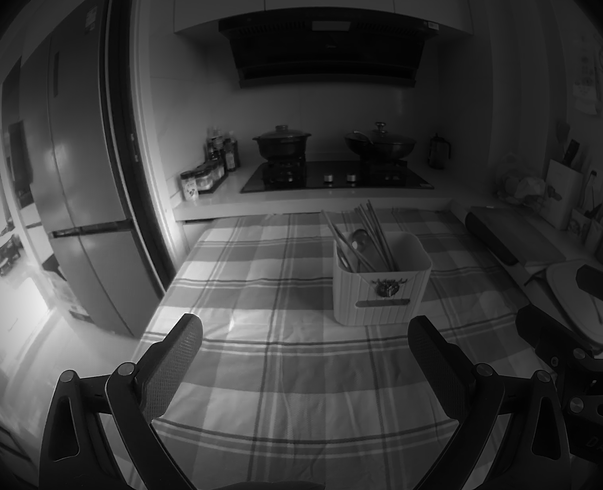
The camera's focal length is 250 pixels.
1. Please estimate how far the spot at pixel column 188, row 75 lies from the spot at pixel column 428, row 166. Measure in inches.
50.8 inches
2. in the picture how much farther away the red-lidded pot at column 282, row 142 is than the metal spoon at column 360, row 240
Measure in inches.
18.4 inches
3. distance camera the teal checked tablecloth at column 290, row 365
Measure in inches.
14.4 inches
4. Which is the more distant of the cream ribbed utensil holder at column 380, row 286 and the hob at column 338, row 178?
the hob
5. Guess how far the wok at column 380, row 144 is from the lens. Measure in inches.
33.8 inches
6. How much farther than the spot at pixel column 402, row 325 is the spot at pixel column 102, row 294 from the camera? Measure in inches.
24.1 inches
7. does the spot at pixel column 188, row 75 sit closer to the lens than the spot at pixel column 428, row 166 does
yes
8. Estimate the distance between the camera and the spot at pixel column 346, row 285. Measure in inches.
14.9 inches
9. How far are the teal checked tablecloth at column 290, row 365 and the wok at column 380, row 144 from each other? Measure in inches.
32.5 inches
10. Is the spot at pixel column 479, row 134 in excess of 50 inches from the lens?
no
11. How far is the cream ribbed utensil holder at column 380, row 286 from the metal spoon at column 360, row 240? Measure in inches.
4.6 inches
